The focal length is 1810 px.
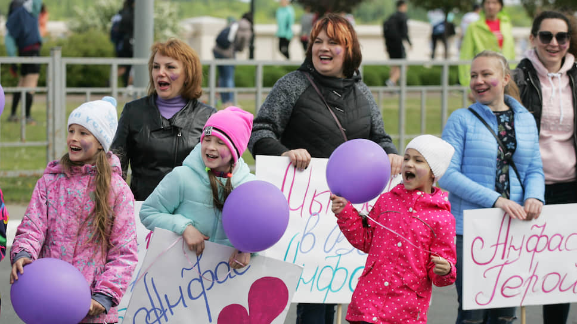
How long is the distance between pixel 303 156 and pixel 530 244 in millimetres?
1374

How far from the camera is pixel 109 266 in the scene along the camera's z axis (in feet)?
25.5

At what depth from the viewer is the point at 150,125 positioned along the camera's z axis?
9.50 metres

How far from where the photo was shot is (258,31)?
261 ft

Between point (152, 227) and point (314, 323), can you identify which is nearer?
point (152, 227)

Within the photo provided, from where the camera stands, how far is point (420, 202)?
27.2 feet

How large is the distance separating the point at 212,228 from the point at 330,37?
167 centimetres

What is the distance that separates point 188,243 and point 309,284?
7.15 ft

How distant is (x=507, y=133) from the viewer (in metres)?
9.87

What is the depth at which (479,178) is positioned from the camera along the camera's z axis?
976 cm

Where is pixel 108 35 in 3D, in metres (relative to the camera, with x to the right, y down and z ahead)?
(-5.98, -4.20, 59.97)

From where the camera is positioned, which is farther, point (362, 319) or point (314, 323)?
point (314, 323)

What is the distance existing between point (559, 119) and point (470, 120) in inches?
46.3

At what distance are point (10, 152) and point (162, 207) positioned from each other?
14.4 meters

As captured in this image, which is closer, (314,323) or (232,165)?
(232,165)

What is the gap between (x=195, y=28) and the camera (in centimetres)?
7650

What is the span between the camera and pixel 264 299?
866 cm

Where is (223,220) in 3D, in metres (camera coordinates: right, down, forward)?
(-0.29, 0.26, 7.90)

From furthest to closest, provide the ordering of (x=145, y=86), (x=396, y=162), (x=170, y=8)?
1. (x=170, y=8)
2. (x=145, y=86)
3. (x=396, y=162)

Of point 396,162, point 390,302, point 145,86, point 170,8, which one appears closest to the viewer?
point 390,302

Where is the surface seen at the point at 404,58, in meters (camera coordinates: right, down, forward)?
(3.00, -2.69, 46.78)

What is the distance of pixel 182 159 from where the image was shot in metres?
9.55

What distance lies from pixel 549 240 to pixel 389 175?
1.98 m
